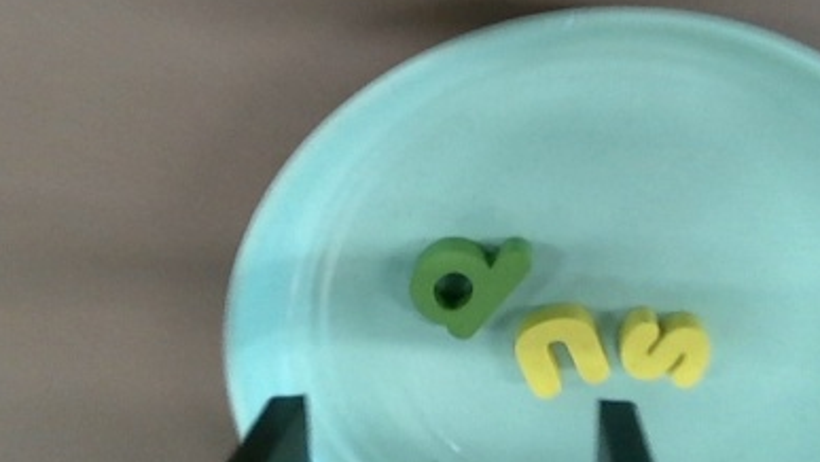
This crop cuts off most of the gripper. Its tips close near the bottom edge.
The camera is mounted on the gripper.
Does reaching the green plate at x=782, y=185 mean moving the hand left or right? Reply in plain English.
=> With the gripper as reference, the green plate at x=782, y=185 sits to the right.
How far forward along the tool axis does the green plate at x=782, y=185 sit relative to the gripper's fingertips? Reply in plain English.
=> The remaining forward travel before the fingers are even with the green plate at x=782, y=185 is 5.6 centimetres.
